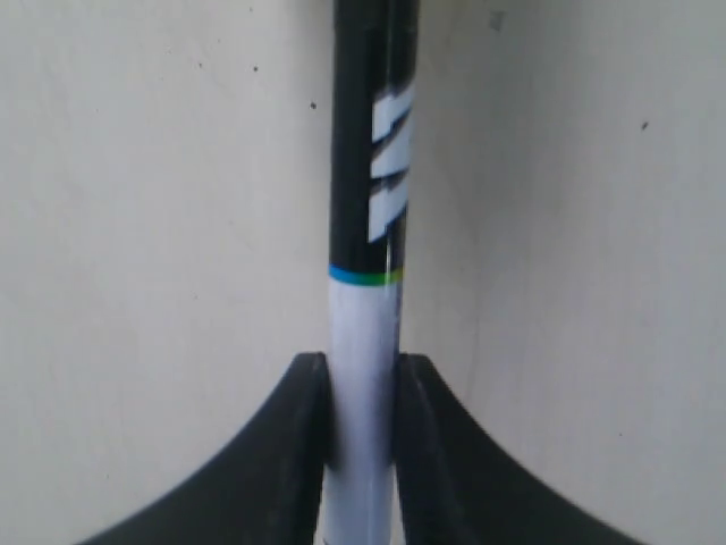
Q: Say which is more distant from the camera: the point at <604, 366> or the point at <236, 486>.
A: point at <604, 366>
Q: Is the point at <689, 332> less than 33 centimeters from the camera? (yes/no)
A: Yes.
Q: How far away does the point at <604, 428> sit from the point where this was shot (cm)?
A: 15.6
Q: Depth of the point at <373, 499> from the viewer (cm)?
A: 10.6
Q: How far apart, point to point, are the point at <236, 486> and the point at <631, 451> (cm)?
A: 12.8
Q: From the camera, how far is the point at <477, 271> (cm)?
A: 15.3
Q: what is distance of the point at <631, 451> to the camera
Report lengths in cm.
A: 15.6
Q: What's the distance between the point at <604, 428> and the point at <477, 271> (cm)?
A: 5.6
